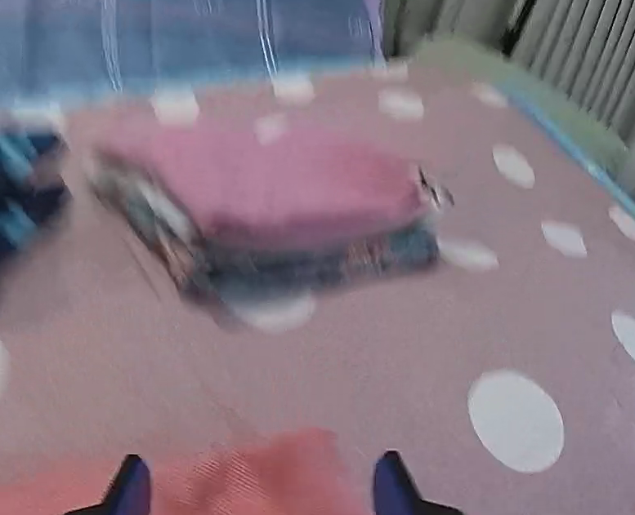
Distance (the point at <30, 205>, the point at <603, 210>) (cm): 72.3
the point at <203, 404>-to-point at <485, 400> depth gap (cm): 5.2
the point at <30, 205> z distance from camera (cm): 32.0
